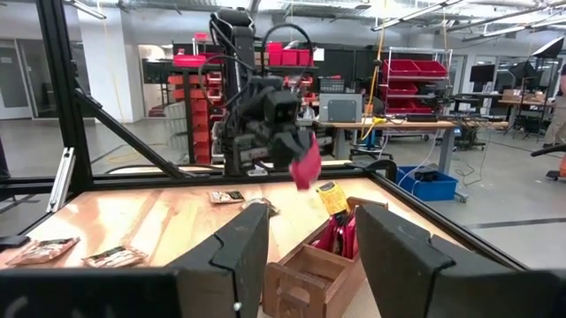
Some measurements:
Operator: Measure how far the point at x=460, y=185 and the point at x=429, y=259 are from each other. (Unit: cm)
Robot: 385.2 cm
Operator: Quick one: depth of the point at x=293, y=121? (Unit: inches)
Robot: 19.1 in
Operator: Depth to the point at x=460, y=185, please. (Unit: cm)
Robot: 332.2 cm
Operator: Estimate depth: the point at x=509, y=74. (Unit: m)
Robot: 4.563 m
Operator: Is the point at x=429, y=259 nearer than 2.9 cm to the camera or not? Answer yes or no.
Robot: No
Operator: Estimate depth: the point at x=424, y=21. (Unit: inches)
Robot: 187.5 in
